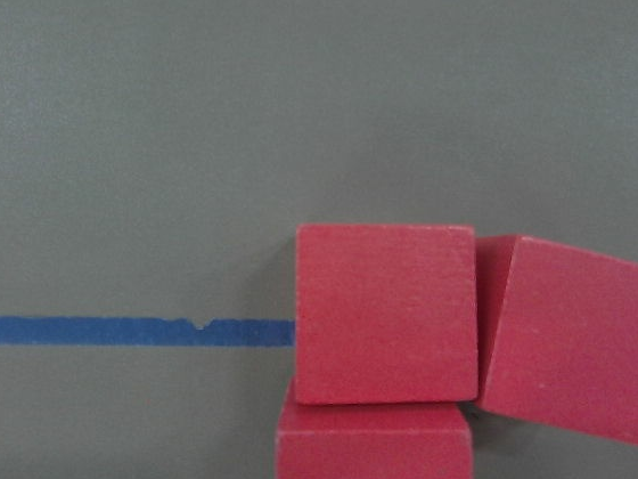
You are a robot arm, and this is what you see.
Query: Depth reading at the spot at 436,324? (Unit: inches)
Result: About 5.7 in.
Query: From where this photo was taken, how far away is the spot at 600,115? (Unit: inches)
Result: About 7.9 in.
Query: Report the depth value at the spot at 367,175. (Unit: inches)
Result: About 7.7 in.
Query: Please determine how far apart the spot at 608,105 and the spot at 600,115 are. (Unit: inches)
Result: About 0.2 in.
Query: Check the photo: how much farther is the spot at 83,253 than the spot at 432,343? (Unit: inches)
Result: About 1.9 in.
Query: Which is at a greater distance from the camera, the spot at 505,348 or the spot at 608,105?
Result: The spot at 608,105.
